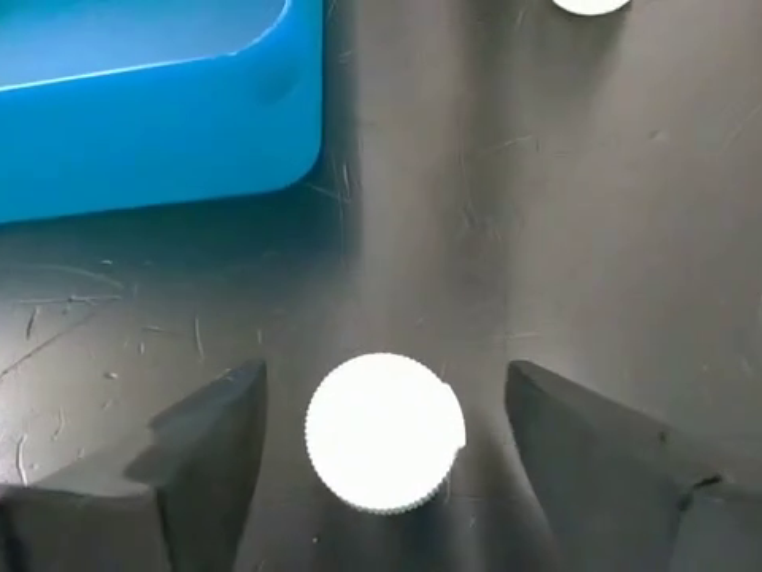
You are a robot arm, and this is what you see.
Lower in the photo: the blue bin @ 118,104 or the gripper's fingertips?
the gripper's fingertips
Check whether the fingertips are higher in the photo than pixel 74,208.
no
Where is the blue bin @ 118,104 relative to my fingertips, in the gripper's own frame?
left: 0.071 m, then up: 0.056 m, then forward: 0.051 m
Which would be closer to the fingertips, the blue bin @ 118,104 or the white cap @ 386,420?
white cap
